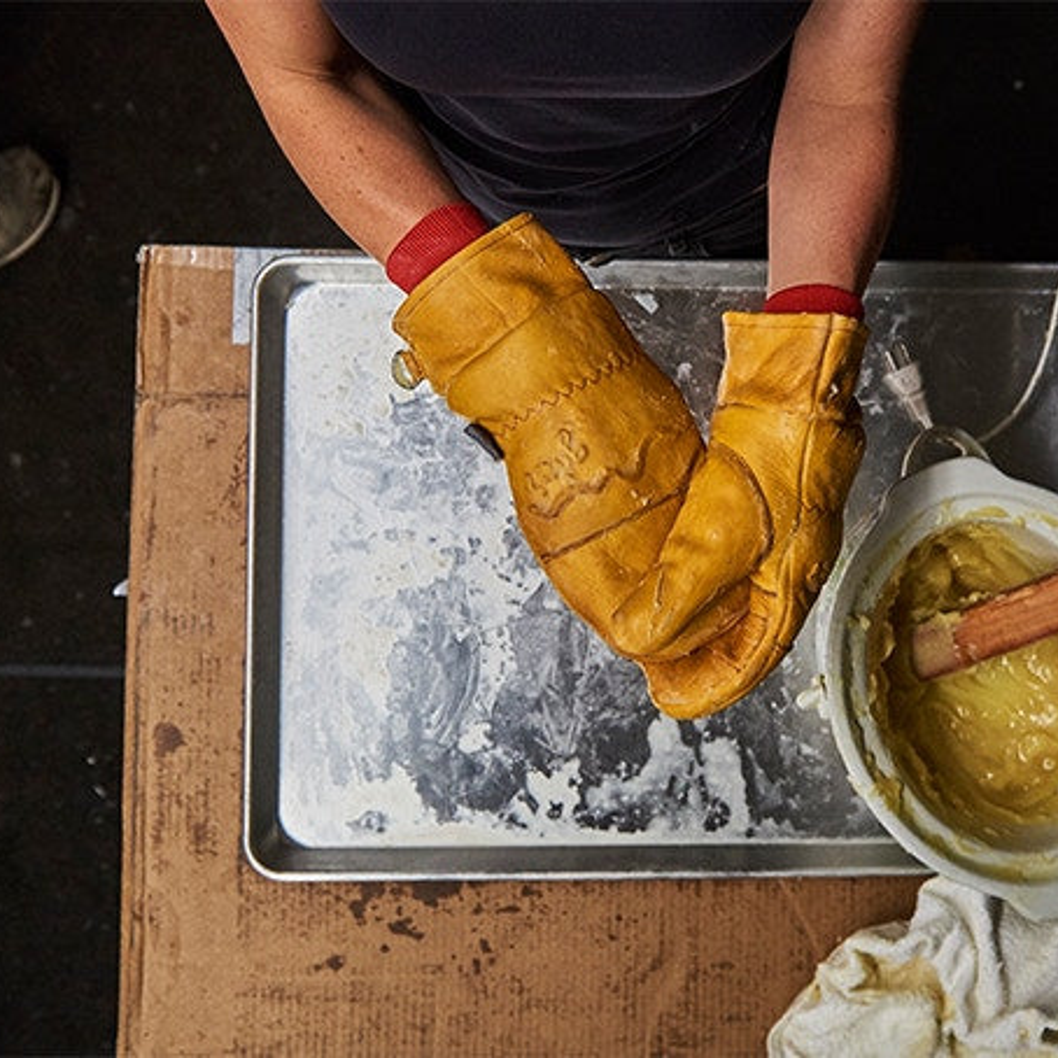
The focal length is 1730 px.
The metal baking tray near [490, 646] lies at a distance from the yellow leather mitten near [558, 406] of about 11.5 inches.
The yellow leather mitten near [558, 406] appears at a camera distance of 40.4 inches.
